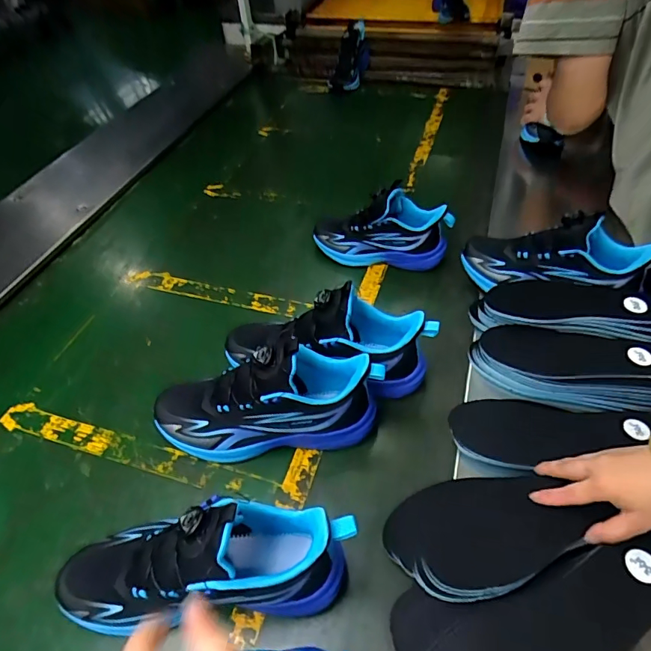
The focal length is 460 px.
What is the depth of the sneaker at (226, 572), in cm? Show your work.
Edge pixels: (62, 566), (355, 535)
Real size parallel to the image plane ≈ 27.7 cm
Size in pixels = sqrt((355 - 62)^2 + (566 - 535)^2) = 295 px
Depth = focal length * real size / size in pixels = 460 * 27.7 / 295 = 43.2 cm
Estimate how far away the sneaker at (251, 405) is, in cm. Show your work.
Edge pixels: (154, 410), (367, 383)
Real size parallel to the image plane ≈ 26.0 cm
Size in pixels = sqrt((367 - 154)^2 + (410 - 383)^2) = 215 px
Depth = focal length * real size / size in pixels = 460 * 26.0 / 215 = 55.6 cm
